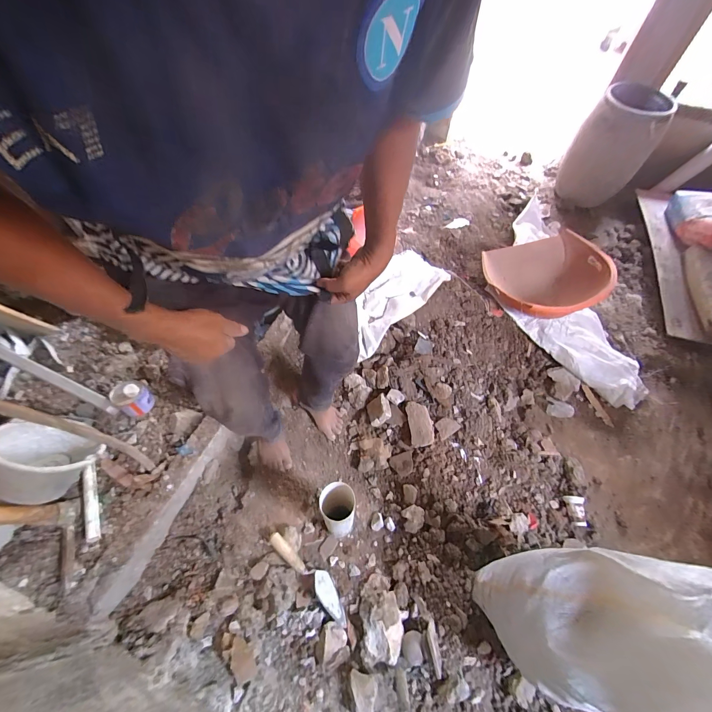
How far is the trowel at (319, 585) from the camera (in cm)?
92.7
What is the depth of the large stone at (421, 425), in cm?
112.8
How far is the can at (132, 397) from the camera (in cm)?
112.4
